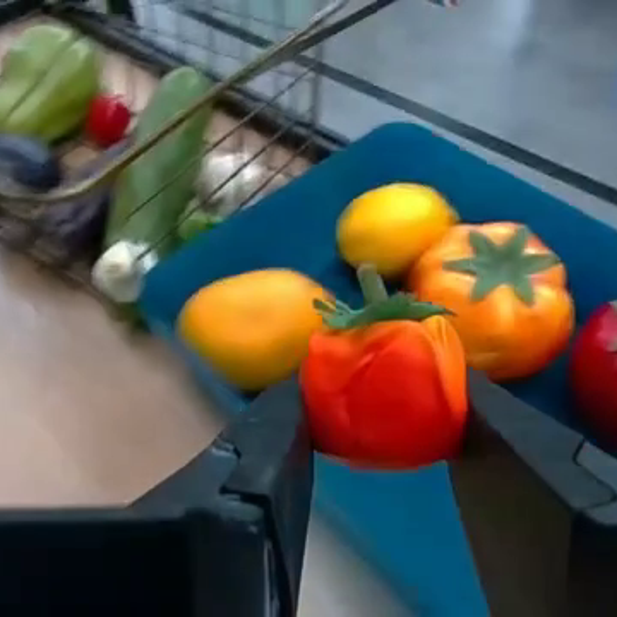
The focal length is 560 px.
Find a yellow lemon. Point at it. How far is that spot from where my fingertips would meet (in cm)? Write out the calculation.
Where the fingertips would meet: pixel (377, 405), depth ≈ 10.9 cm
Yellow lemon: pixel (395, 225), depth ≈ 29.7 cm
Forward = object depth − fingertip depth = 29.7 − 10.9 = 18.8 cm
Right of the fingertips ≈ 2.8 cm
Down from the fingertips ≈ -6.4 cm
Straight-line distance = √(forward² + right² + down²) = √(18.8² + 2.8² + (-6.4)²) = 20.1 cm
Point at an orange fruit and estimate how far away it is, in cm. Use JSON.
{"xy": [251, 323], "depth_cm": 25.0}
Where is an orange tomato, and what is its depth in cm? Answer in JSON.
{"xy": [503, 297], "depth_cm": 24.7}
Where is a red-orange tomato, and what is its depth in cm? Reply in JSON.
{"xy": [386, 381], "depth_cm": 8.9}
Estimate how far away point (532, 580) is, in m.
0.070
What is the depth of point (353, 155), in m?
0.314
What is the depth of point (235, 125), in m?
0.439
